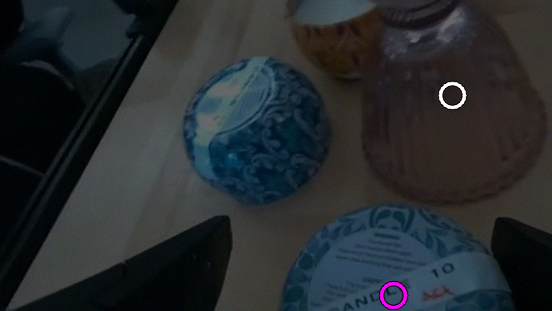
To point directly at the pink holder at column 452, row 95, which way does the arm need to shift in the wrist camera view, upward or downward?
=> up
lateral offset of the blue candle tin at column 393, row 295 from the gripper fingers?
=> 0.1 inches right
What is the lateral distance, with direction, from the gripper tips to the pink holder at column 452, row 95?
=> 1.0 inches right
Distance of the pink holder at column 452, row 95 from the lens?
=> 4.5 inches
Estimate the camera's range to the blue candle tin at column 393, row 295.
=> 3.2 inches
